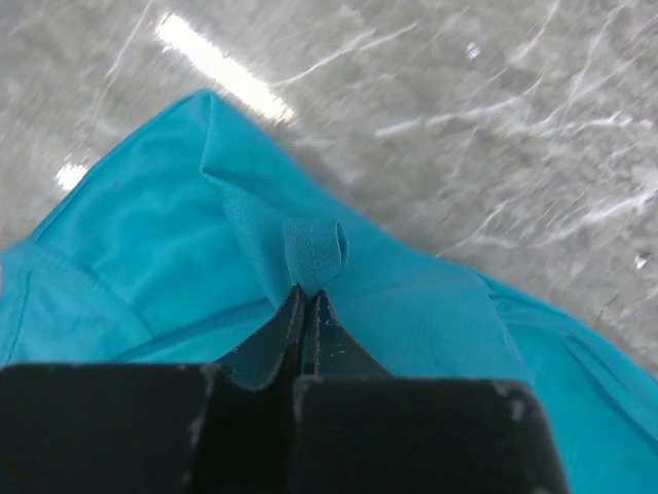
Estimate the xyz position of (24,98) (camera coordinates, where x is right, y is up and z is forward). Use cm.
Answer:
(-13.9, 6.9, 18.2)

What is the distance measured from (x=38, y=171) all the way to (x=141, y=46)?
0.253ft

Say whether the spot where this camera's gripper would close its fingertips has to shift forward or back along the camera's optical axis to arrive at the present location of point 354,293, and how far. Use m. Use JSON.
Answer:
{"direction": "forward", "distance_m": 0.061}

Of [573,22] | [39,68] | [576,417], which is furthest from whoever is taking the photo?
[576,417]

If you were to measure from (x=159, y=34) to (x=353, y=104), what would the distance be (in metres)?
0.097

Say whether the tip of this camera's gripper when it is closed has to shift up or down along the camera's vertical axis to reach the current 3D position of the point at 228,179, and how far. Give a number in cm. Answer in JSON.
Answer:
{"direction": "up", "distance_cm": 5.2}

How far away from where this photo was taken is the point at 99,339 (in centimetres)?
21.3

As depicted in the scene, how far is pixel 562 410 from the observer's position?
26.6cm

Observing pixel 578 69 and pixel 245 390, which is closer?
pixel 245 390

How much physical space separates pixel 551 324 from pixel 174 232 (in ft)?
0.759

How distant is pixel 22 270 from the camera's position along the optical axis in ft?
0.651

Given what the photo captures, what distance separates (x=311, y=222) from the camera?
0.514ft

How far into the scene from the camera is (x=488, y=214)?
233 millimetres

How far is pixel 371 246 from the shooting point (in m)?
0.218

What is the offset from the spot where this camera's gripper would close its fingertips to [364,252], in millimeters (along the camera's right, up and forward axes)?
(26, 16, 66)

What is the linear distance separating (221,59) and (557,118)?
18.5 centimetres

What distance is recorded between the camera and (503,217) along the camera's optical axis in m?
0.235

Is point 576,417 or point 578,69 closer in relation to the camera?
point 578,69

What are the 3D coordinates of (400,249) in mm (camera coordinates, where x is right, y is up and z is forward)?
(41, 0, 225)

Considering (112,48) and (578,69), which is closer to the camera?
(112,48)

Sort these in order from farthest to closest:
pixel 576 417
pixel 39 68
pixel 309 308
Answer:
1. pixel 576 417
2. pixel 39 68
3. pixel 309 308

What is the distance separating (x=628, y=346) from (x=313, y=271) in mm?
251

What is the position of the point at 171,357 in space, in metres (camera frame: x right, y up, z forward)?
(-0.085, -0.059, 0.217)

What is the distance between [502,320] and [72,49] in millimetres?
266

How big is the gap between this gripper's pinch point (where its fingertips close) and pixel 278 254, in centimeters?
5.4

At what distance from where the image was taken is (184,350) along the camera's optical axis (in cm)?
21.8

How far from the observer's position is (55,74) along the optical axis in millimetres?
182
